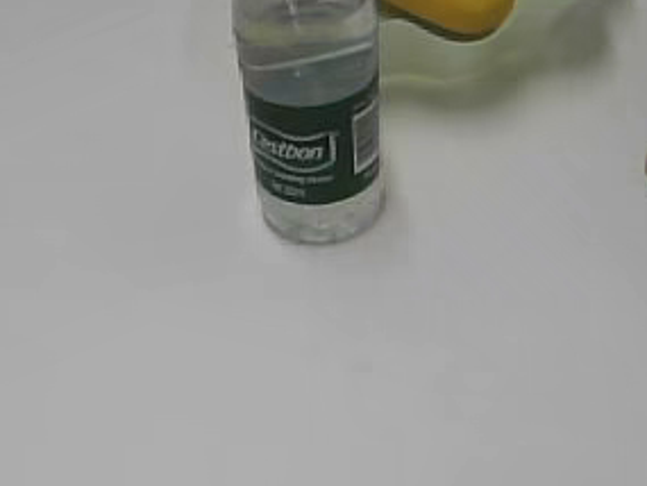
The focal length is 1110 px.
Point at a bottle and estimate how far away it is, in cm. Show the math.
Location: (307, 23)
Endpoints: (240, 54), (379, 50)
Size in pixels = sqrt((379 - 240)^2 + (54 - 50)^2) = 139 px
Physical size ≈ 5.7 cm
Distance = focal length * physical size / size in pixels = 1110 * 5.7 / 139 = 45.5 cm
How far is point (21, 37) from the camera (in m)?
0.649
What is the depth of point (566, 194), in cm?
52.3
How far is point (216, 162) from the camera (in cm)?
56.0
